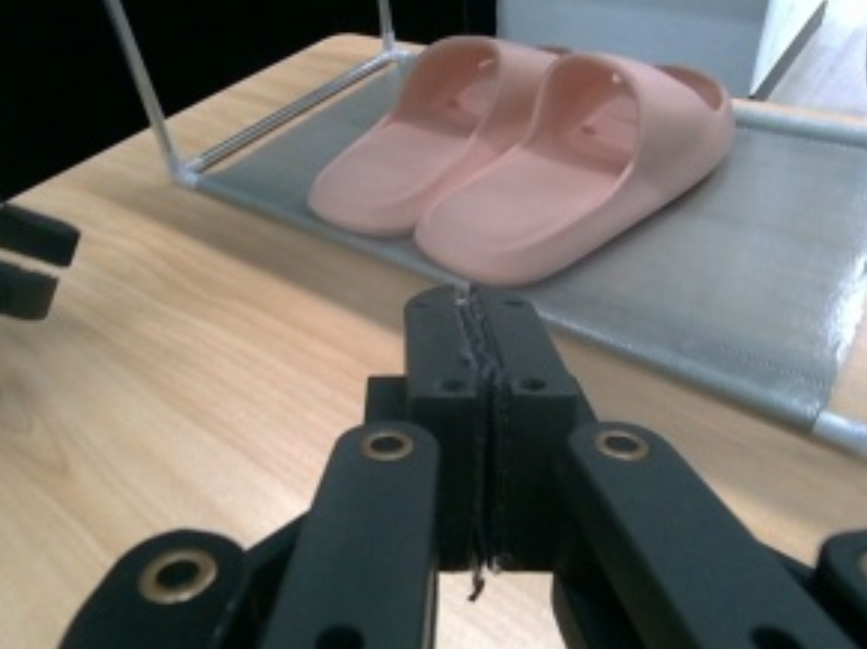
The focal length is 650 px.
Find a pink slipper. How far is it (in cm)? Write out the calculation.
Location: (455, 121)
Edge pixels: (356, 230), (513, 46)
Size in pixels = sqrt((513 - 356)**2 + (230 - 46)**2) = 242 px
True size ~ 15.9 cm
Distance = focal length * true size / size in pixels = 650 * 15.9 / 242 = 42.7 cm
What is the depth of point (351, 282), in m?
0.387
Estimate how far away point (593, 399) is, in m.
0.298
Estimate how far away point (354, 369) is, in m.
0.333
